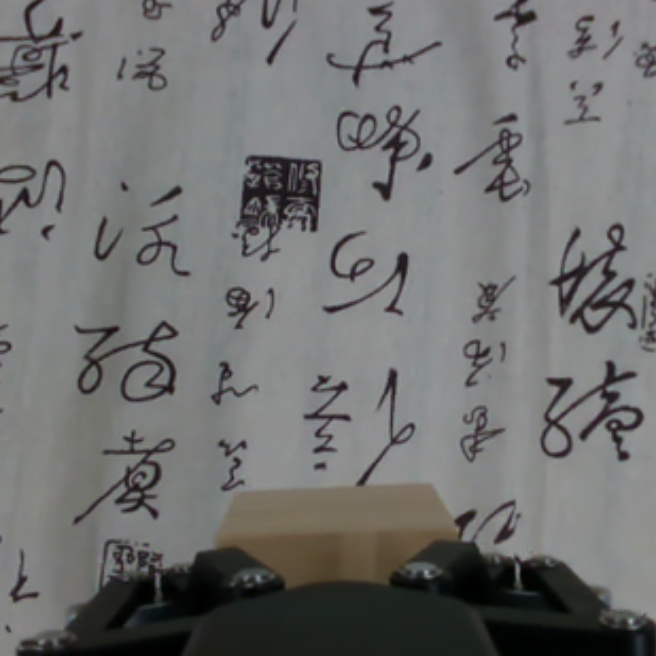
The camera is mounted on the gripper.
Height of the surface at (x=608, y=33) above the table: 0 millimetres
